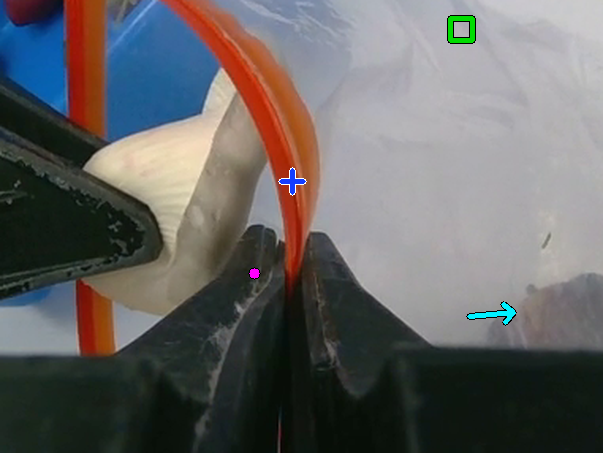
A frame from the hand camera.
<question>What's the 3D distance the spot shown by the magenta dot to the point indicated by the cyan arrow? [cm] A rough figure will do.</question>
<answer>25 cm</answer>
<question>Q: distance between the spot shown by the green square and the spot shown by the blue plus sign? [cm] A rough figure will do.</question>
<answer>30 cm</answer>
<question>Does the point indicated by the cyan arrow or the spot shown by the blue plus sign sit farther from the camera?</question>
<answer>The point indicated by the cyan arrow</answer>
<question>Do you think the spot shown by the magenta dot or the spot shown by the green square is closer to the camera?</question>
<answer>The spot shown by the magenta dot</answer>
